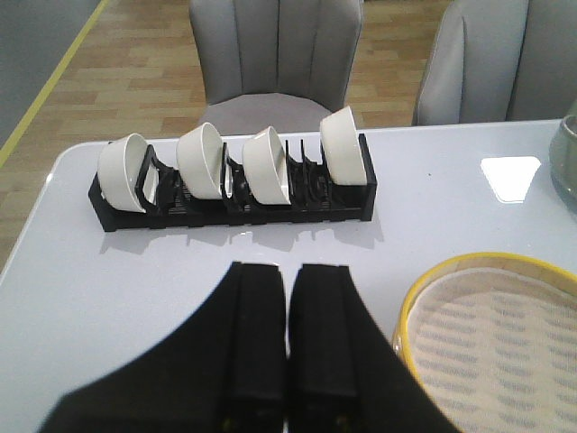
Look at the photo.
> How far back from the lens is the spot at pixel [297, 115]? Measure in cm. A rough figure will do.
143 centimetres
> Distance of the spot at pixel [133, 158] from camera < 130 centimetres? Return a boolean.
True
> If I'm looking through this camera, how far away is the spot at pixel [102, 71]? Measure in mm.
2742 millimetres
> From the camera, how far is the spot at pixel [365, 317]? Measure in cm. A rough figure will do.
9 centimetres
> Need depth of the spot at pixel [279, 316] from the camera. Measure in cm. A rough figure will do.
9 centimetres
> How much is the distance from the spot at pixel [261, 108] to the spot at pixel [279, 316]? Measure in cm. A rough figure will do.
140 centimetres
